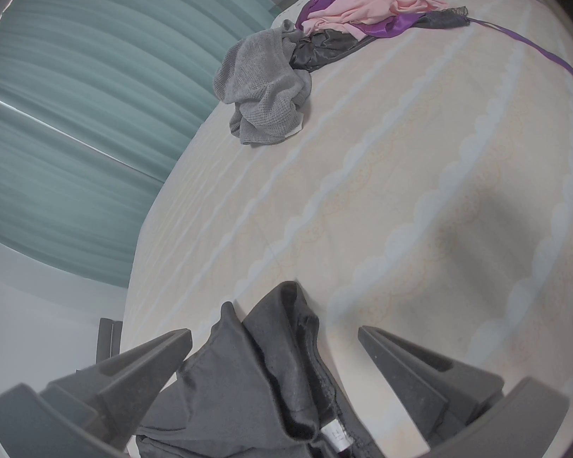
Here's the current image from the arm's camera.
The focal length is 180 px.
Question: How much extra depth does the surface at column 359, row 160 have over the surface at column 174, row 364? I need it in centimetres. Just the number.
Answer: 8.6

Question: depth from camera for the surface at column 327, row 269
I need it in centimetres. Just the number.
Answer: 13.0

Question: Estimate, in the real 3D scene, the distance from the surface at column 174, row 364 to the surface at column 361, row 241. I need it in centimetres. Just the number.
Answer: 13.1

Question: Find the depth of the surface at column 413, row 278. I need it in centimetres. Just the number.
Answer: 9.3

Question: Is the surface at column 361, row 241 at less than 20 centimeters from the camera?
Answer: yes

